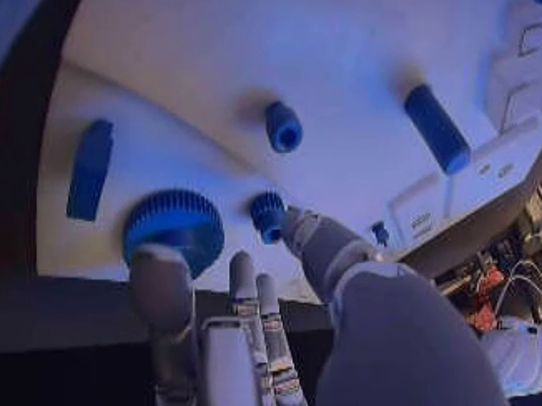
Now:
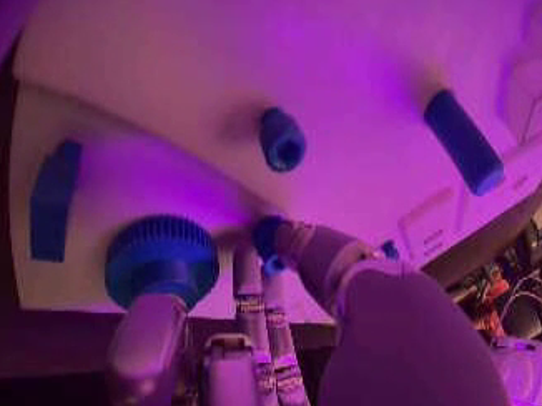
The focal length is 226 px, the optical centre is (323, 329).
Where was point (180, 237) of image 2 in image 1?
[192, 207]
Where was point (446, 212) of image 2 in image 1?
[433, 196]
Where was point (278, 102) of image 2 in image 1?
[280, 95]
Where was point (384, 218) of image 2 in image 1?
[375, 202]
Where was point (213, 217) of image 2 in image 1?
[221, 192]
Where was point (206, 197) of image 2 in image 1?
[216, 173]
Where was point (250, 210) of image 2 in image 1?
[252, 186]
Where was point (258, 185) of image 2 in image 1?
[261, 165]
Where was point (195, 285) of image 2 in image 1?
[201, 248]
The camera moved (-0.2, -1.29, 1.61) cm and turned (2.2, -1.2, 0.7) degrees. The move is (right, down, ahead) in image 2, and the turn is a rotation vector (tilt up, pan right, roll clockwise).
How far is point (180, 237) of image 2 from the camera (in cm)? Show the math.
Same point in image 1: (192, 207)
Lens distortion: too large to triangulate
Estimated depth ≈ 8.9 cm
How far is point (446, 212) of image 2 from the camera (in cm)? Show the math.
Same point in image 1: (433, 196)
Lens distortion: too large to triangulate
Estimated depth ≈ 18.6 cm
